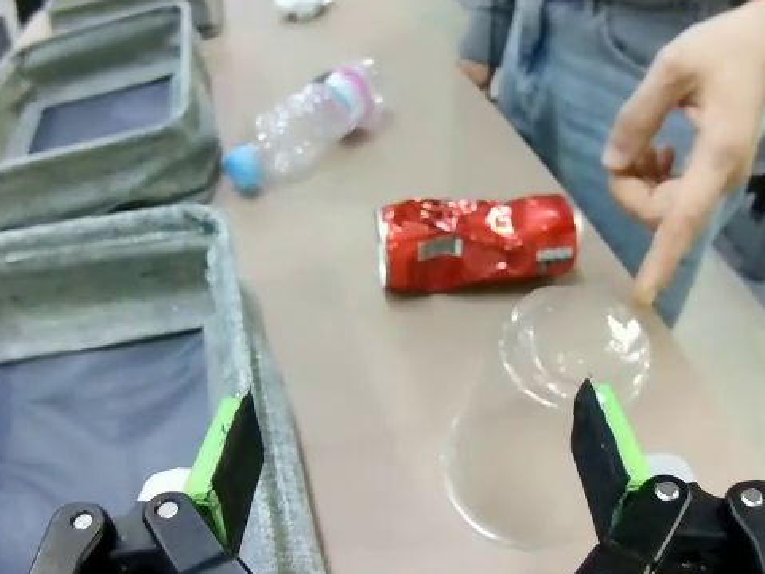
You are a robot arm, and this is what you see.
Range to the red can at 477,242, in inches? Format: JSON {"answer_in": 14}
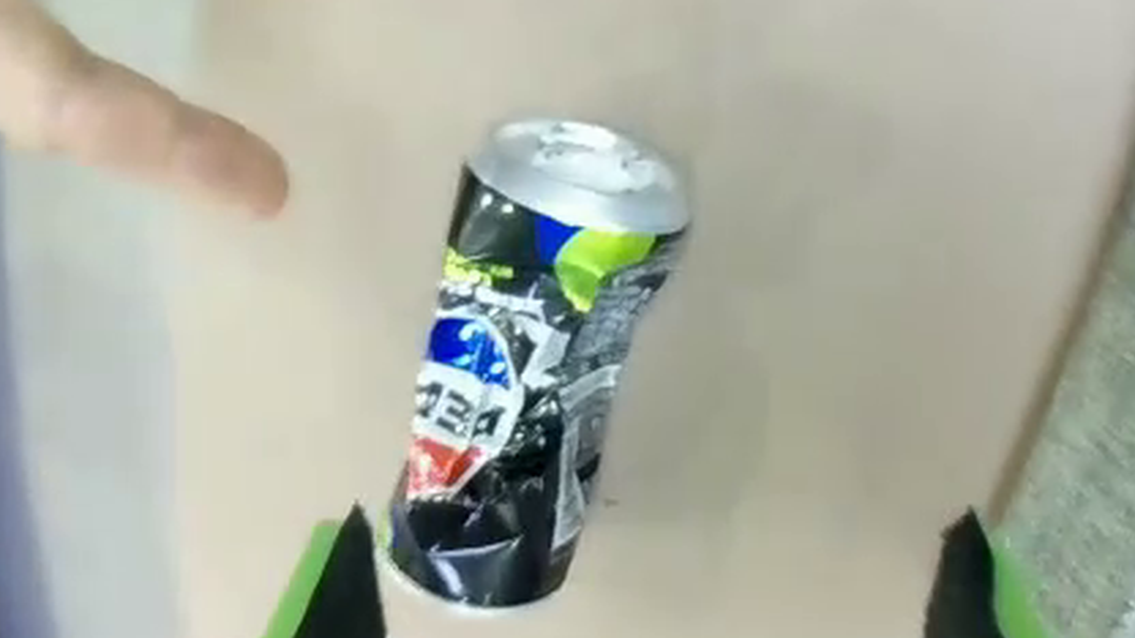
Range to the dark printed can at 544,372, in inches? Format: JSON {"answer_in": 8}
